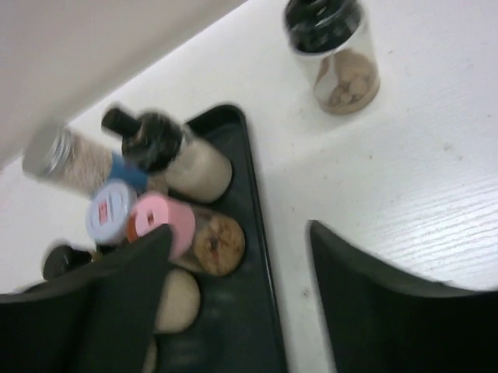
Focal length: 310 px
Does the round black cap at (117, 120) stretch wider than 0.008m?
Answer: yes
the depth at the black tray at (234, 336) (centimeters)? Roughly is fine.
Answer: Looks like 29cm.
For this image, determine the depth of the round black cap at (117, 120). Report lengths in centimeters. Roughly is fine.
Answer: 25cm.
